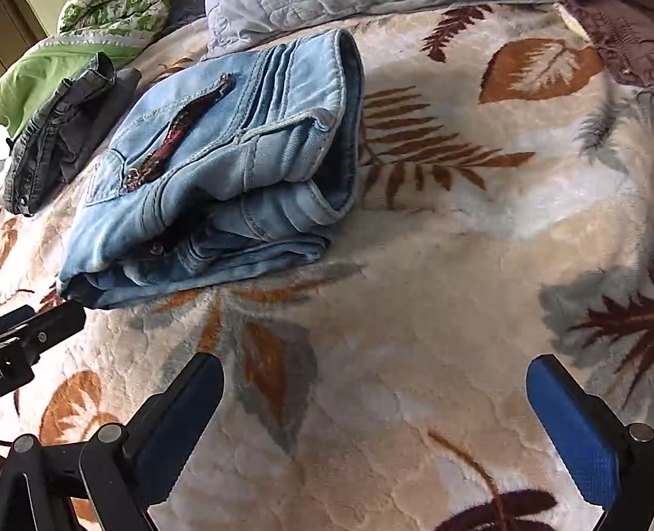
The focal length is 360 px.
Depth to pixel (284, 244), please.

Its depth is about 201 mm.

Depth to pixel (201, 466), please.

Its depth is about 169 mm.

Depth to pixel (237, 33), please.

Its depth is about 411 mm.

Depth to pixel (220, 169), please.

Its depth is about 165 mm.

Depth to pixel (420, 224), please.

Its depth is about 208 mm.

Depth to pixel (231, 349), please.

Its depth is about 201 mm.

